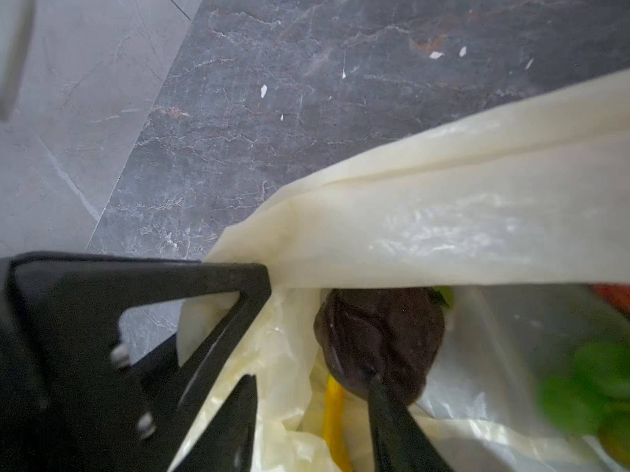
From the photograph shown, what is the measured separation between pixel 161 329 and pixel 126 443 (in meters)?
0.186

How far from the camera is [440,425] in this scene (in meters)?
0.129

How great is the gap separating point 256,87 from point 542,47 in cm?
19.0

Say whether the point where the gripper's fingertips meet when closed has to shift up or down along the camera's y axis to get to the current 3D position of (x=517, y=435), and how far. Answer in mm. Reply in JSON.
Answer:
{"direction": "down", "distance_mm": 31}

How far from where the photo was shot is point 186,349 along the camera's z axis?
0.102m

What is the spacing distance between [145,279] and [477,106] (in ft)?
0.564

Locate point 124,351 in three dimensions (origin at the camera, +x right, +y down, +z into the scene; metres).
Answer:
(-0.051, 0.029, 0.071)

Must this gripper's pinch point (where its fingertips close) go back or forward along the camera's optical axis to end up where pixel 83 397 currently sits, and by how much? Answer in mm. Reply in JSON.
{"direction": "back", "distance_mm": 33}

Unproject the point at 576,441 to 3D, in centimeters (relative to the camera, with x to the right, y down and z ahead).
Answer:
(10.6, 7.8, 10.8)

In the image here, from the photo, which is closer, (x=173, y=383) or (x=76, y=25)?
(x=173, y=383)

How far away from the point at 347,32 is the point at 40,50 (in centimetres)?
32.4

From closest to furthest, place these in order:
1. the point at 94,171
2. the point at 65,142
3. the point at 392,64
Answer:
the point at 392,64 < the point at 65,142 < the point at 94,171

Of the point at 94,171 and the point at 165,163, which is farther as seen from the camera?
the point at 94,171

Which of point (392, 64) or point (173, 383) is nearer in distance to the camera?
point (173, 383)

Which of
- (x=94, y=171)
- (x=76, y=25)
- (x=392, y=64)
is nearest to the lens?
(x=392, y=64)

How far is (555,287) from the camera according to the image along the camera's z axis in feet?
0.386

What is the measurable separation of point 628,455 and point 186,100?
0.356m

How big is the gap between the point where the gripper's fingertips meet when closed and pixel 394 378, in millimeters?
31

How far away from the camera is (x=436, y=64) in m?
0.158

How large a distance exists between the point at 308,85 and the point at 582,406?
0.728 ft

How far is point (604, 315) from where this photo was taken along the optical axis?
109 millimetres

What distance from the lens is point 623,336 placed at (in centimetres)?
10.6

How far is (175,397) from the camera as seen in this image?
0.087 m

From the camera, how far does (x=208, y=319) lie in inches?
4.16

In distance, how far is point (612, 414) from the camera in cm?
9.6

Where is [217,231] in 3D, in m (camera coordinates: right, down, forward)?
(-0.081, -0.003, 0.219)

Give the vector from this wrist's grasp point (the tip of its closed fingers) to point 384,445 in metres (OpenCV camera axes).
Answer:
(0.022, 0.008, -0.015)
